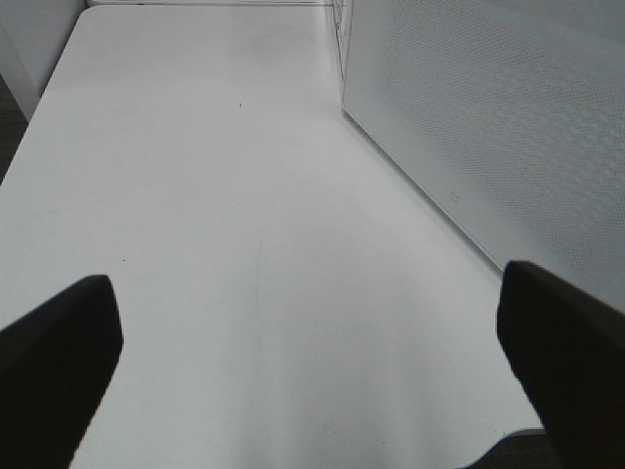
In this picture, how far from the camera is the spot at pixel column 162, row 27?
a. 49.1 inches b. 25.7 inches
b
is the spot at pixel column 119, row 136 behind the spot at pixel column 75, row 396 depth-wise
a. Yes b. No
a
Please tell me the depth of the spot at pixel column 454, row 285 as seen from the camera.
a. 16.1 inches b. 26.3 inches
a
